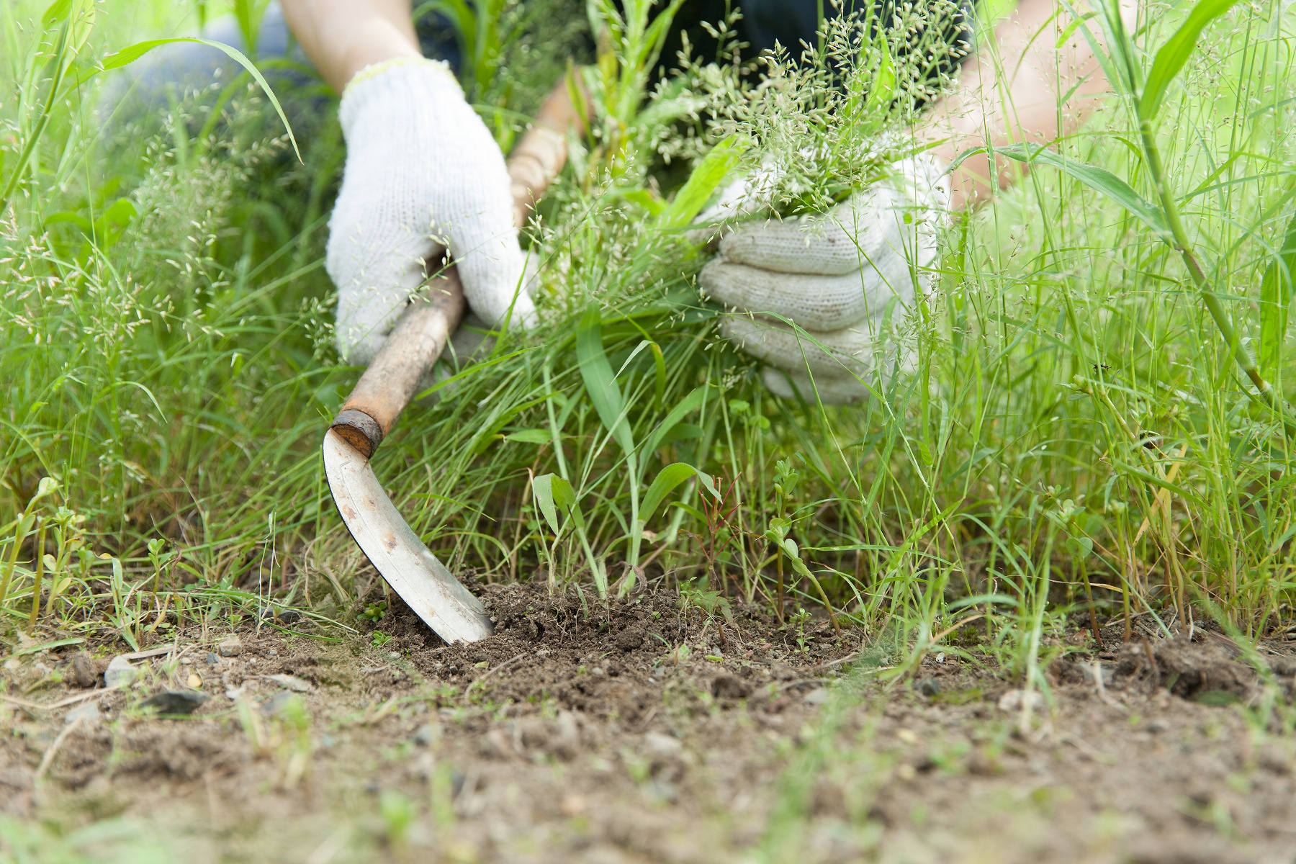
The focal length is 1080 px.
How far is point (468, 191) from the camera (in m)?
0.591
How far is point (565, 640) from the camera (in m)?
0.459
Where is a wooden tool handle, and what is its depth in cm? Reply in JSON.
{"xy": [448, 291], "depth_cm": 55.3}
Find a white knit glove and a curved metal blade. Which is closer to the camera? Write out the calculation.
White knit glove: at (419, 204), depth ≈ 59.2 cm
Curved metal blade: at (399, 548), depth ≈ 49.1 cm
Depths: 49.1 < 59.2
Closer: curved metal blade
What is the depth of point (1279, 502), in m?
0.451
